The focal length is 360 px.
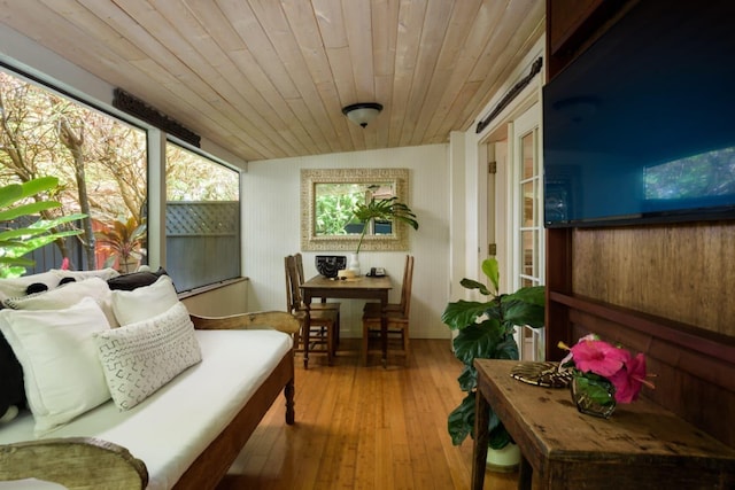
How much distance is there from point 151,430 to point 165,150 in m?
2.42

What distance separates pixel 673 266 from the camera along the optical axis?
1.04m

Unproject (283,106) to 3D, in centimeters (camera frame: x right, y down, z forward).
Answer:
(-64, -105, 273)

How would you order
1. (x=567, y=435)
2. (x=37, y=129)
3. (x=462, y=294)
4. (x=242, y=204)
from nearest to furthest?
(x=567, y=435), (x=37, y=129), (x=462, y=294), (x=242, y=204)

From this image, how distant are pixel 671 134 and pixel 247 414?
1775 mm

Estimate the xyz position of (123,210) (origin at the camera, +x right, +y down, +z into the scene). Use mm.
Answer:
(-1766, -249, 2604)

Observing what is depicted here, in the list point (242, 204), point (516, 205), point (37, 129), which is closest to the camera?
point (37, 129)

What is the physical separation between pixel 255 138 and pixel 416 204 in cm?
195

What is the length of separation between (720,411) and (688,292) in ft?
0.98

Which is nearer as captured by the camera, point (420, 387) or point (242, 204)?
point (420, 387)

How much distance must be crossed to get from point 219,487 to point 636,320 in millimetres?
1889

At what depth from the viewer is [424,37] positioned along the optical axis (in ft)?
6.32

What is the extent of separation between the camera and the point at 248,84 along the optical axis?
2305 mm

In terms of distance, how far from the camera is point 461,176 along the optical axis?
386cm

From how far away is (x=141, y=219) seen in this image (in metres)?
2.74

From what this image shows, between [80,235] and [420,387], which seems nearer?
[80,235]

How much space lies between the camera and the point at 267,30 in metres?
1.75

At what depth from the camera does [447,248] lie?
4312 millimetres

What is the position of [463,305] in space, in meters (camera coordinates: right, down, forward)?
(0.49, 0.31, 1.85)

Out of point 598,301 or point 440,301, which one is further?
point 440,301

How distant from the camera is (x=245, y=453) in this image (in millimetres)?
1985

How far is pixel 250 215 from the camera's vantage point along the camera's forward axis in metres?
4.48

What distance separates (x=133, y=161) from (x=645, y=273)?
10.3 feet
